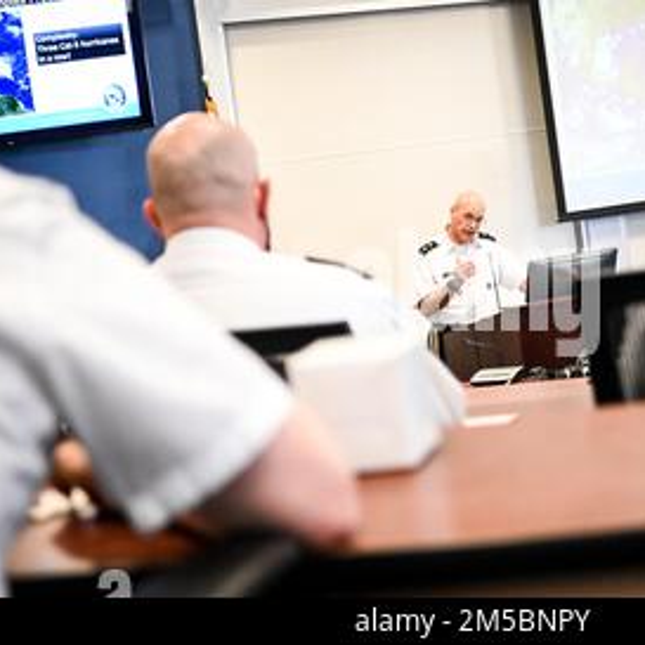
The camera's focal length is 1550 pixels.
- I'd like the distance from the camera to the seated audience member at (239, 239).
1. 1.63 meters
2. 2.42 meters
3. 1.09 meters
- 2. 2.42 meters
